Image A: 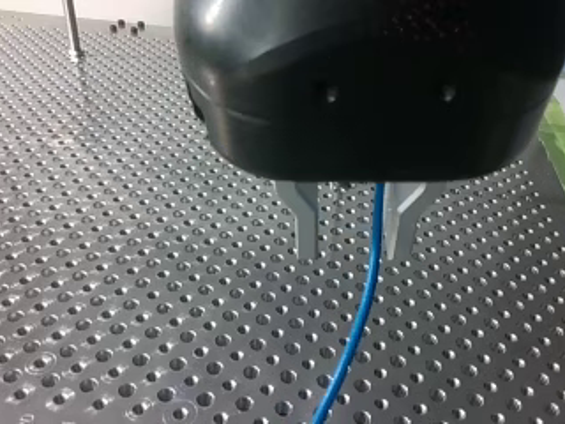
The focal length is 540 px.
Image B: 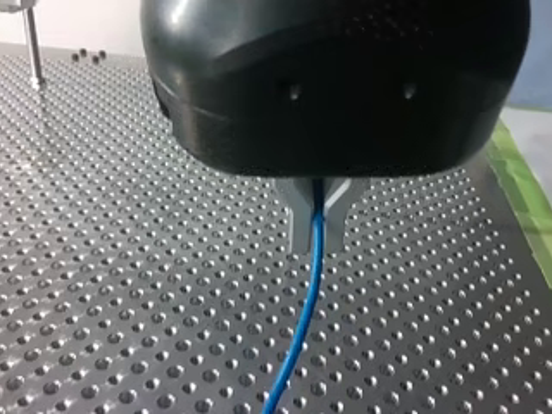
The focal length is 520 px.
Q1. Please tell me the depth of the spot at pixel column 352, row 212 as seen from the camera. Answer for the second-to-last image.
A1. 42.6 centimetres

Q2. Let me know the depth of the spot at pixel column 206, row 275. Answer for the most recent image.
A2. 36.4 centimetres

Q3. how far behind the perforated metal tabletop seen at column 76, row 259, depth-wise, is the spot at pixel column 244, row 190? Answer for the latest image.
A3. 10.4 centimetres

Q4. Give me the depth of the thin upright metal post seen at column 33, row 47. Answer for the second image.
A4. 65.2 centimetres

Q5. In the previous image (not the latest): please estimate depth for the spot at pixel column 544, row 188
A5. 47.1 centimetres

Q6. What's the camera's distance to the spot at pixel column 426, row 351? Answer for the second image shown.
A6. 31.9 centimetres

